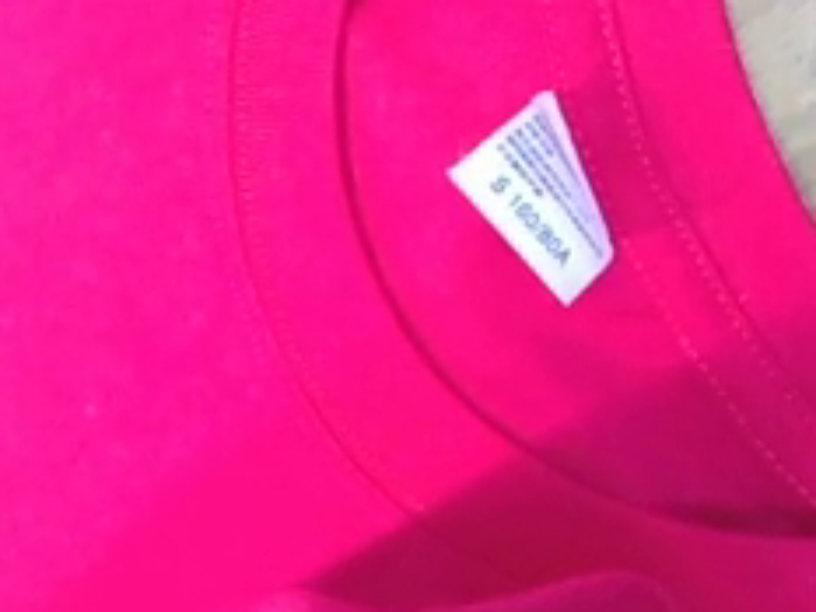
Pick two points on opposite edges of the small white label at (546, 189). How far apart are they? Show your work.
Physical size ≈ 2.4 cm
Edges: (495, 130), (607, 259)
Apparent size = √((607 - 495)² + (259 - 130)²) = 171 px
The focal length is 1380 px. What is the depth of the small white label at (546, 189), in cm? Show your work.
Depth = focal length · physical size / apparent size = 1380 · 2.4 / 171 = 19.4 cm
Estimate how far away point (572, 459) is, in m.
0.231
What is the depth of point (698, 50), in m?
0.210
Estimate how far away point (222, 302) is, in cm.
24.8
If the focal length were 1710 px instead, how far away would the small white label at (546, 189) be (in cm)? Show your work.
Depth = focal length · physical size / apparent size = 1710 · 2.4 / 171 = 24.0 cm
